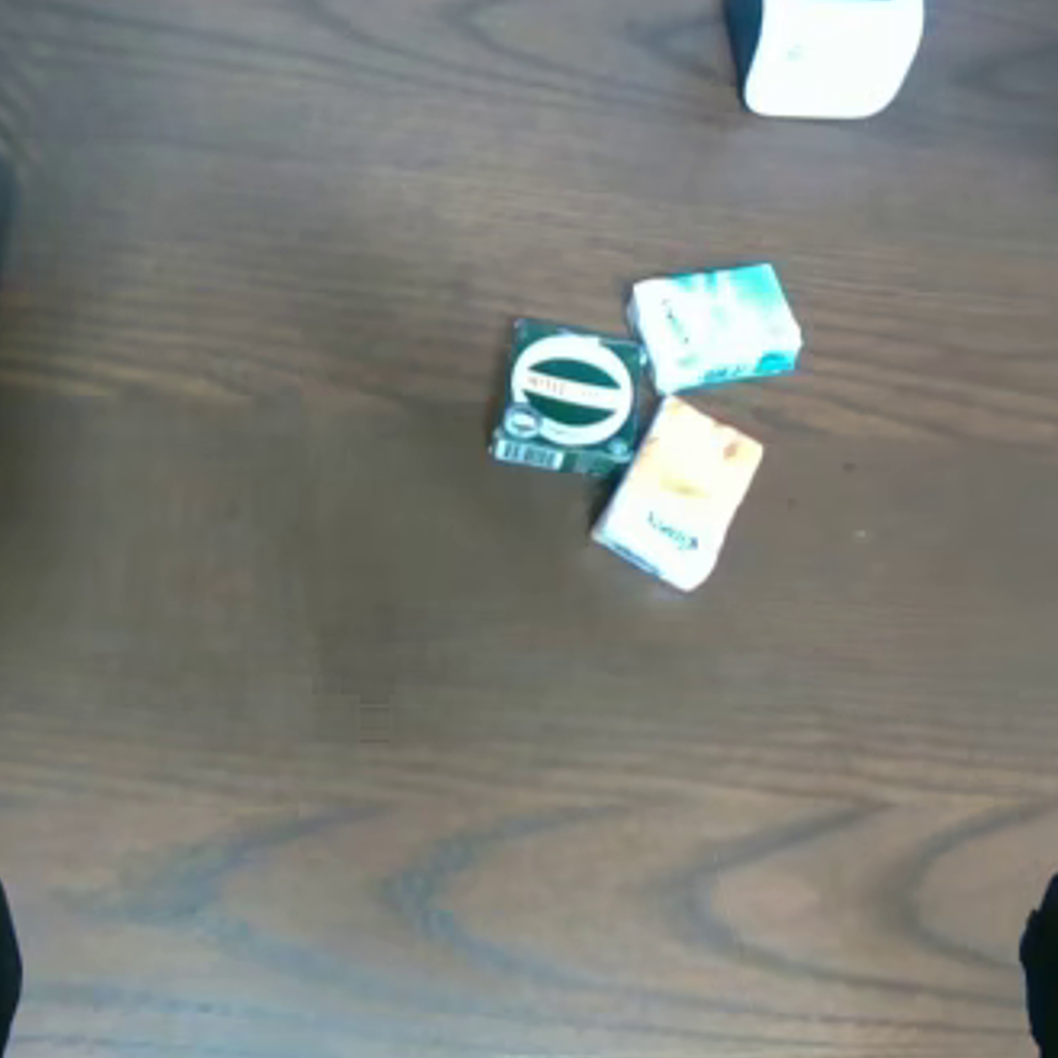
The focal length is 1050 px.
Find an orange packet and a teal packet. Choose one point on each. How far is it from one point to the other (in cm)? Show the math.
Orange packet: at (683, 493), depth ≈ 46.2 cm
Teal packet: at (715, 329), depth ≈ 49.2 cm
Gap in the image plane ≈ 8.2 cm
Depth gap = 49.2 - 46.2 = 3.0 cm
Straight-line distance = sqrt(gap in the image plane^2 + depth gap^2) = sqrt(8.2^2 + 3.0^2) = 8.7 cm
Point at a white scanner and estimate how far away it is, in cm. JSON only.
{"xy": [828, 46], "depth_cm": 54.3}
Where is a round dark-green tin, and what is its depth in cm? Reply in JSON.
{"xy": [570, 397], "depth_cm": 47.8}
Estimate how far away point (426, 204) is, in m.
0.531
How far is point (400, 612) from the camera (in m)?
0.458
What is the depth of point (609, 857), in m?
0.435
